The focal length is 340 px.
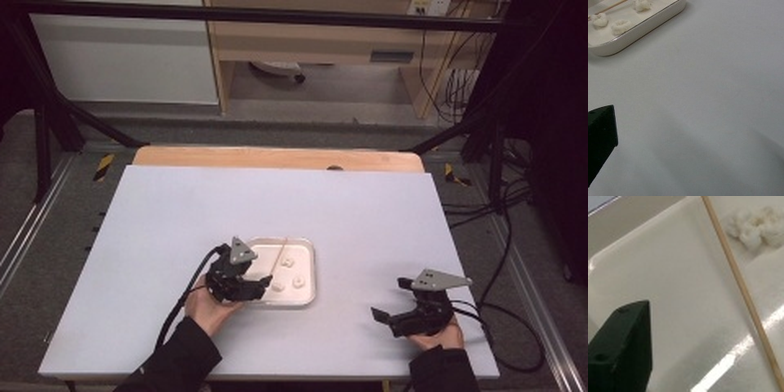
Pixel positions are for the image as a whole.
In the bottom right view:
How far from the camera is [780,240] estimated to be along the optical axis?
6.40 inches

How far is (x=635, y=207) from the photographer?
0.169m

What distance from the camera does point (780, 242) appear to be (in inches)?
6.44

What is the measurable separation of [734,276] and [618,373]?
0.318ft

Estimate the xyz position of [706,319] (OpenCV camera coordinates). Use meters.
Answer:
(0.009, 0.011, 0.147)

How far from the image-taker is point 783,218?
0.523 feet

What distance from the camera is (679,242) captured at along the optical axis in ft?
0.552

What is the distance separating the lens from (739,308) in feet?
0.489

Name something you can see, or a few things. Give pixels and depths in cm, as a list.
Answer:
- thin wooden skewer (739, 282): 15.5 cm
- white tray (629, 198): 16.5 cm

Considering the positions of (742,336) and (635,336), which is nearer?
(635,336)

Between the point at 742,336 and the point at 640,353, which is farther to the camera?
the point at 742,336

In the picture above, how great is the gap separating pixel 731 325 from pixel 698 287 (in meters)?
0.024

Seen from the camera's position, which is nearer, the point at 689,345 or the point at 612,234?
the point at 689,345

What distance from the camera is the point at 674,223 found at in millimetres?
174

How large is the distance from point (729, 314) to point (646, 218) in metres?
0.067

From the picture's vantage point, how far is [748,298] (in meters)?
0.150

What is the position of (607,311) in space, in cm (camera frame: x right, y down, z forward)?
(-3.4, 0.8, 15.2)

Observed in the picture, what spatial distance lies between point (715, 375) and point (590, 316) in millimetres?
60
